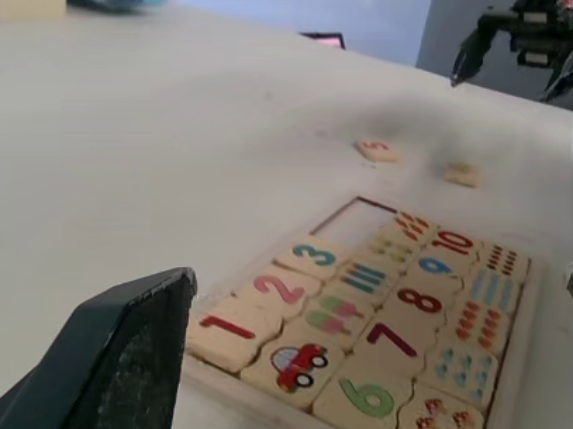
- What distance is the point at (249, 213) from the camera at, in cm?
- The camera sees the point at (249, 213) at a depth of 31.1 centimetres.
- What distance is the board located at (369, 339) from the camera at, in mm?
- The z-distance from the camera to the board located at (369, 339) is 220 millimetres.
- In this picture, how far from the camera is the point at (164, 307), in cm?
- The camera is separated from the point at (164, 307) by 8.7 centimetres.
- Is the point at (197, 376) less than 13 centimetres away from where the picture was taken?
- no
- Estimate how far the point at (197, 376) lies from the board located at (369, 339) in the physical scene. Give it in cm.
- The board located at (369, 339) and the point at (197, 376) are 7.1 centimetres apart.
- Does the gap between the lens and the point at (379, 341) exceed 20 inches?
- no
